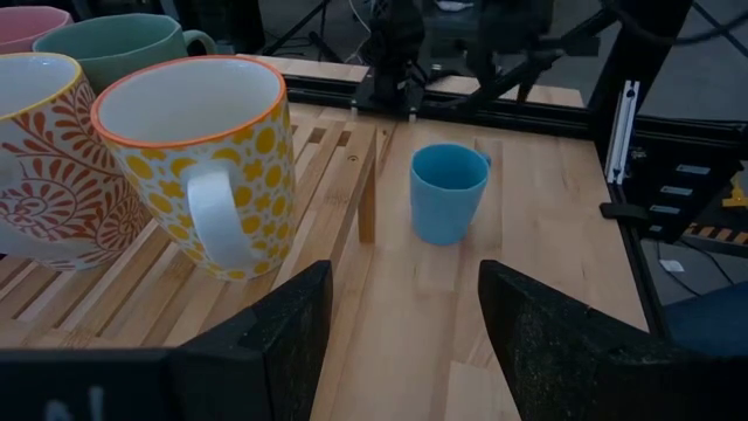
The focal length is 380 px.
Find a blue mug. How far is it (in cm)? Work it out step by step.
Location: (450, 168)
Edge pixels: (426, 241), (457, 146)
Size in the image = sqrt((457 - 426)^2 + (241 - 146)^2) = 100 px
True size ≈ 12.2 cm
Distance from the camera = focal length * true size / size in the image = 380 * 12.2 / 100 = 46.4 cm
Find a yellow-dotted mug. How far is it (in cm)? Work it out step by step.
Location: (191, 117)
Edge pixels: (183, 58), (209, 271)
Size in the image = sqrt((209 - 183)^2 + (271 - 58)^2) = 215 px
True size ≈ 11.7 cm
Distance from the camera = focal length * true size / size in the image = 380 * 11.7 / 215 = 20.7 cm
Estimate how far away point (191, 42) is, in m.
0.292
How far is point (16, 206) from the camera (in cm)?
18.2
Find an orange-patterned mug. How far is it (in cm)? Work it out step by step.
Location: (74, 218)
Edge pixels: (74, 61), (74, 268)
Size in the image = 268 - 61 = 207 px
True size ≈ 12.0 cm
Distance from the camera = focal length * true size / size in the image = 380 * 12.0 / 207 = 22.0 cm
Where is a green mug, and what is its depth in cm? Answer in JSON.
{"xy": [118, 45], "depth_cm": 28.1}
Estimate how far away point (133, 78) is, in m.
0.183
